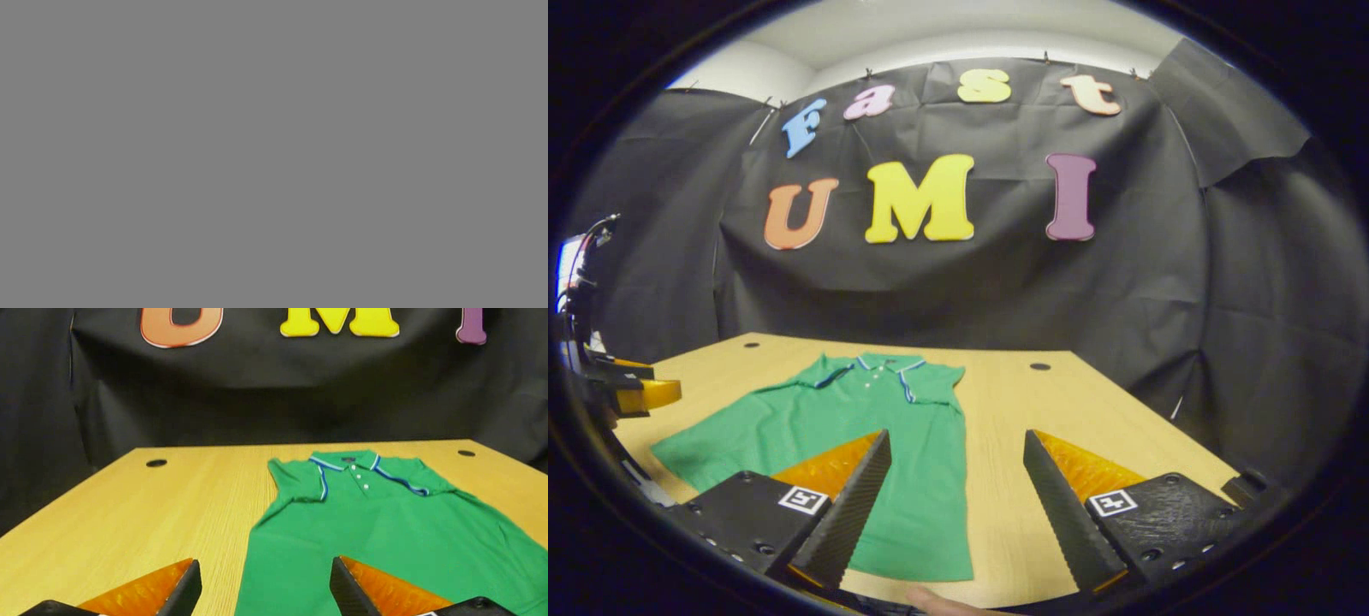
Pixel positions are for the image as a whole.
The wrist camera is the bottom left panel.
**Question:** Kindly provide the distance between the spot at pixel (219, 341) and the black cloth wall seen at (271, 389). Use mm. Use a full sentence.
**Answer:** The distance from the spot at pixel (219, 341) to the black cloth wall seen at (271, 389) is 217 mm.

**Question:** Could you check if the black cloth wall seen at (271, 389) is closer to the camera than 400 mm? Write 1 for yes and 0 for no.
**Answer:** 0

**Question:** Tell me the distance from the camera to the spot at pixel (367, 576). Use mm. Use a full sentence.
**Answer:** Seen from the camera, the spot at pixel (367, 576) lies at a depth of 117 mm.

